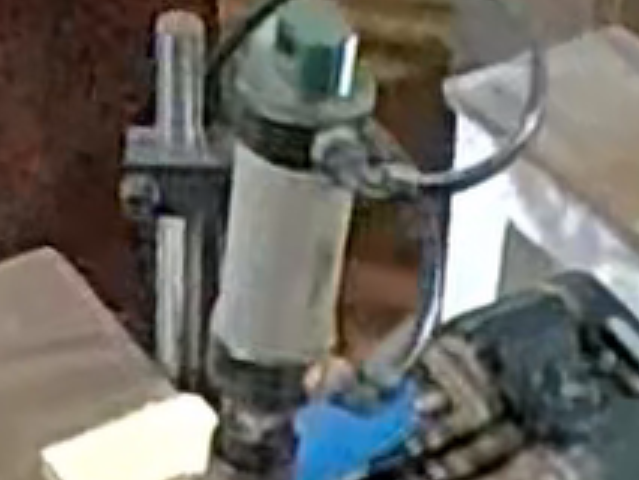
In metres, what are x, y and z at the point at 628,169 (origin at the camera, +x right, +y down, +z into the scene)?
(0.180, -0.041, 1.192)

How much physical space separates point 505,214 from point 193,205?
356 mm

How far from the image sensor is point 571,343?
0.942 meters

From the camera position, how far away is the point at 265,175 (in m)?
0.748

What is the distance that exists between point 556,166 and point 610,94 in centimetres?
5.4

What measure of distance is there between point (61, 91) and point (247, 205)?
0.965m

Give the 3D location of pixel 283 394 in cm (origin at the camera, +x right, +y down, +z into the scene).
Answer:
(-1.4, 6.2, 81.2)

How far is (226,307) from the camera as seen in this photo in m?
0.771

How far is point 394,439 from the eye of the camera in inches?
37.86

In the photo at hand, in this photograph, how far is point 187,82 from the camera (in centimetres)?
88.6

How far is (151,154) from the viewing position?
90.9 centimetres

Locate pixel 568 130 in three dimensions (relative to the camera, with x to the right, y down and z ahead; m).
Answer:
(0.148, -0.065, 1.210)

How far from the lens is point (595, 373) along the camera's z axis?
93.5cm

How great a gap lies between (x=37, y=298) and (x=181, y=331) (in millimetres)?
94

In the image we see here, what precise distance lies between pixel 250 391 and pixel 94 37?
0.886 m

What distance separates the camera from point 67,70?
1.683m

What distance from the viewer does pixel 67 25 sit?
1.659 metres
